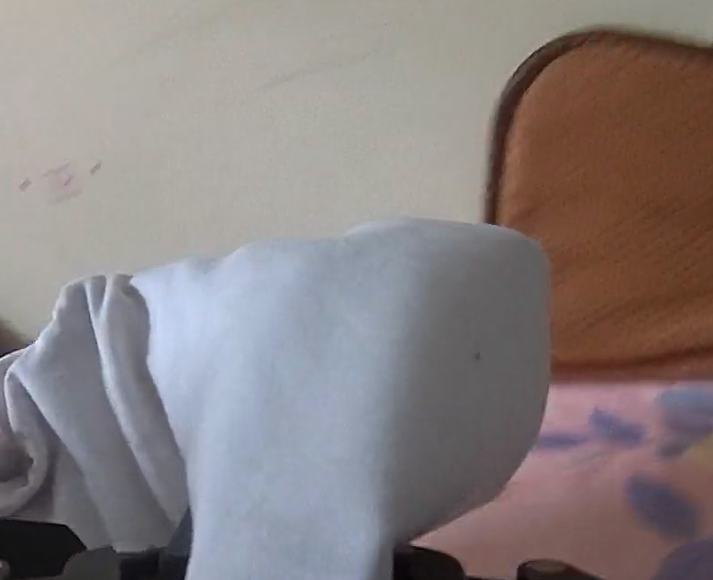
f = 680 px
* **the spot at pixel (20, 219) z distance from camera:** 51.2 cm
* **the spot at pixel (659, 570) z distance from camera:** 23.4 cm
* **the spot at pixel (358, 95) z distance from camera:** 40.2 cm
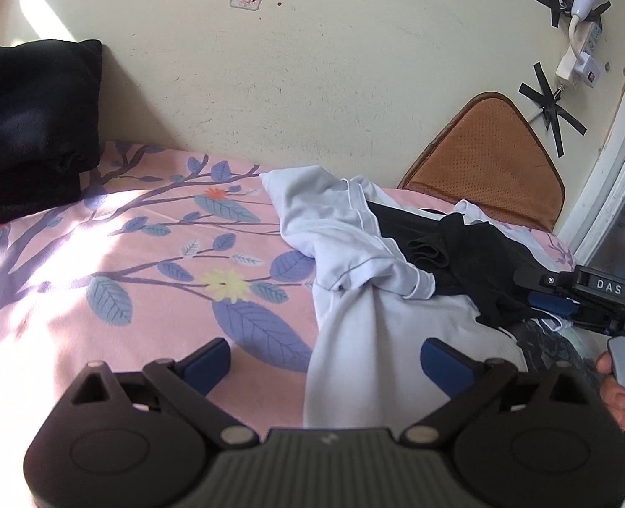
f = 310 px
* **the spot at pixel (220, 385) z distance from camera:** 13.5 cm
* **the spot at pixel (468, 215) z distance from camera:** 40.2 cm
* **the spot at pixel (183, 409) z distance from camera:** 6.6 cm
